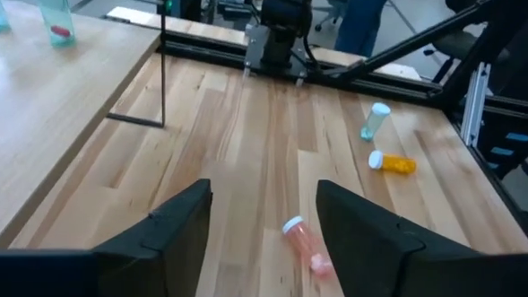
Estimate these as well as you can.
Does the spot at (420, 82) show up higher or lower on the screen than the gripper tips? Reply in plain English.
The spot at (420, 82) is higher in the shot.

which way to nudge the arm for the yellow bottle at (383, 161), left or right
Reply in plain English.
Compared with the jaws, the yellow bottle at (383, 161) is off to the right.

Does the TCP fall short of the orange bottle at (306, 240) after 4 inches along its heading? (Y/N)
Y.

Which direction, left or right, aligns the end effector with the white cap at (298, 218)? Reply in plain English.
With the gripper as reference, the white cap at (298, 218) sits to the right.

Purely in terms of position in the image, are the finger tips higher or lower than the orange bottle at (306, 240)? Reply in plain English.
In the image, the finger tips appear higher than the orange bottle at (306, 240).

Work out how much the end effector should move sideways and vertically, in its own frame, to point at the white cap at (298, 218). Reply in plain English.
Aligning the claw with the white cap at (298, 218) in the gripper's frame takes 2.0 inches to the right and 5.2 inches down.

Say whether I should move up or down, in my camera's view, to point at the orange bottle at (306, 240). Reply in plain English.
For the jaws to point directly at the orange bottle at (306, 240), the camera frame direction is down.

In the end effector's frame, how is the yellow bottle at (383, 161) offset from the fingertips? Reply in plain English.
The TCP reaches the yellow bottle at (383, 161) after a tool-frame translation of 7.7 inches to the right, 4.5 inches down and 11.6 inches forward.

